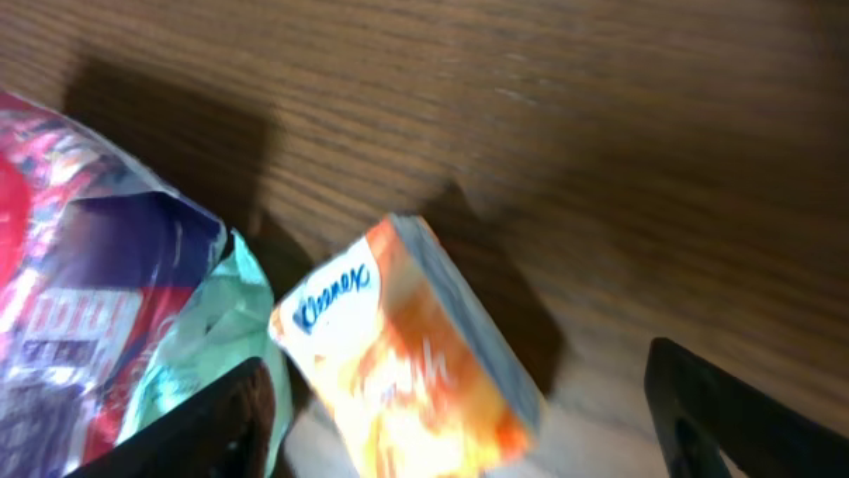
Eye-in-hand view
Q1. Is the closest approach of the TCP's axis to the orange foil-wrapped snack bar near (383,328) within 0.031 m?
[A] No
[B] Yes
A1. [B] Yes

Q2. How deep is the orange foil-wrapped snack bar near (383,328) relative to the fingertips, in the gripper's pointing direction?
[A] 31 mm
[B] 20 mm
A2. [A] 31 mm

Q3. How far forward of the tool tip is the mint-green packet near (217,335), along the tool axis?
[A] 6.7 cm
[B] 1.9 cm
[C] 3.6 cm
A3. [C] 3.6 cm

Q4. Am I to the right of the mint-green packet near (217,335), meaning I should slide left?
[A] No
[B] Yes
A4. [B] Yes

